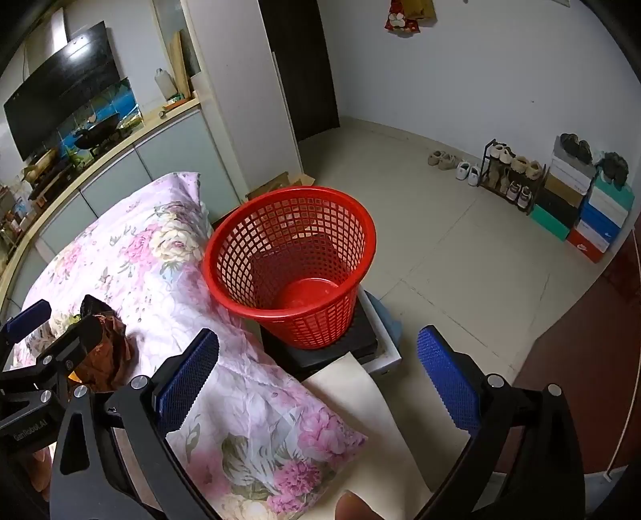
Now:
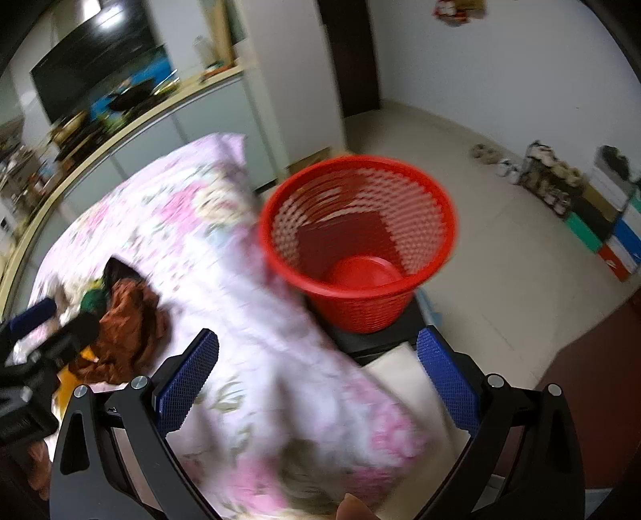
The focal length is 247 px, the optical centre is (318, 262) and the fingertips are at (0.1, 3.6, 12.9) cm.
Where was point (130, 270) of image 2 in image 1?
[103, 305]
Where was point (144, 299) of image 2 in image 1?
[113, 328]
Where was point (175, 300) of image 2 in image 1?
[139, 329]
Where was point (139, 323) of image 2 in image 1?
[111, 349]
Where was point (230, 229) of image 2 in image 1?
[180, 266]
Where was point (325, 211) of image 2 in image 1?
[267, 240]
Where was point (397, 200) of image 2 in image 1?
[329, 223]
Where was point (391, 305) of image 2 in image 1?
[330, 317]
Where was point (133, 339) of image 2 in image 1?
[108, 362]
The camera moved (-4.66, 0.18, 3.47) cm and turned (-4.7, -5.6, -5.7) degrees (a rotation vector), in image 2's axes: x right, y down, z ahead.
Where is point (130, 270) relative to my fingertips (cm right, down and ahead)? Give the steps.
Match in image 1: (103, 305)
Lens distortion: too large to triangulate
Depth ≈ 20.0 cm
Right of the camera ≈ -19.2 cm
Down from the camera ≈ 0.8 cm
Offset = (right, down, depth) - fingertips = (-19.2, 0.8, 20.0) - (0.1, 3.6, 12.9) = (-19.3, -2.8, 7.1) cm
Is that point where the fingertips would close? no
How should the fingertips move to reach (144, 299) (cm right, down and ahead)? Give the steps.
Match in image 1: (113, 328)
Lens distortion: too large to triangulate
Depth ≈ 15.5 cm
Right of the camera ≈ -13.5 cm
Down from the camera ≈ 2.8 cm
Offset = (right, down, depth) - fingertips = (-13.5, 2.8, 15.5) - (0.1, 3.6, 12.9) = (-13.6, -0.8, 2.6) cm
Is that point where the fingertips would close? no
